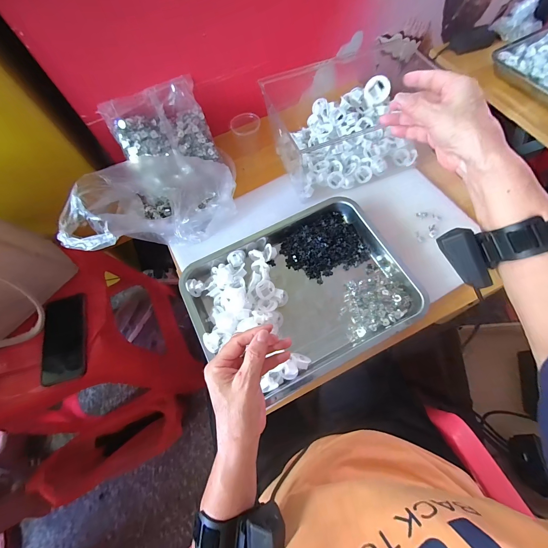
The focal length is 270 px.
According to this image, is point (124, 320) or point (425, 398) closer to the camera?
point (425, 398)

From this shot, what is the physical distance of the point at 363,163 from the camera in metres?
0.578

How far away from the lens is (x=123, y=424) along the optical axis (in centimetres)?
112.9

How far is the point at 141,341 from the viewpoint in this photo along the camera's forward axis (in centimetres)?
117.8

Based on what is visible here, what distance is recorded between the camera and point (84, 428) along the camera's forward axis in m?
1.033

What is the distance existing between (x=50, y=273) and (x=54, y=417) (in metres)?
0.661

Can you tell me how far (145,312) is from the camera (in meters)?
1.284

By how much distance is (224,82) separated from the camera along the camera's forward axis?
645 millimetres

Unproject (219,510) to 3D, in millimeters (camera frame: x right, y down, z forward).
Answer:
(-56, 243, 274)

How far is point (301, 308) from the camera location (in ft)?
1.623

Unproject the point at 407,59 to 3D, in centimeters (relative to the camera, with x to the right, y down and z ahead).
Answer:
(37.5, -60.2, 75.3)

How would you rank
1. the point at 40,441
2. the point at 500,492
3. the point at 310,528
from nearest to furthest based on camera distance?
1. the point at 310,528
2. the point at 500,492
3. the point at 40,441

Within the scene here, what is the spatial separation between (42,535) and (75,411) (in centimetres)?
54.3

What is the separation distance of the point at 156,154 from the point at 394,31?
0.664 metres

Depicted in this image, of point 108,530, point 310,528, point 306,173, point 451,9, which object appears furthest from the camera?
point 108,530

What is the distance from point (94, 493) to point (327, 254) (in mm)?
1274

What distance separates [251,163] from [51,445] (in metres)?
1.510

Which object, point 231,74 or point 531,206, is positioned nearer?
point 531,206

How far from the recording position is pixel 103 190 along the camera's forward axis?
0.449 metres

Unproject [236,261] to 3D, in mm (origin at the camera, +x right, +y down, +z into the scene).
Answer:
(-71, -24, 501)

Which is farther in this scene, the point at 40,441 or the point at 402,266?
the point at 40,441

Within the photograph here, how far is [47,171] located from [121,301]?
24.40 inches

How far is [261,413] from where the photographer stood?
0.312 m
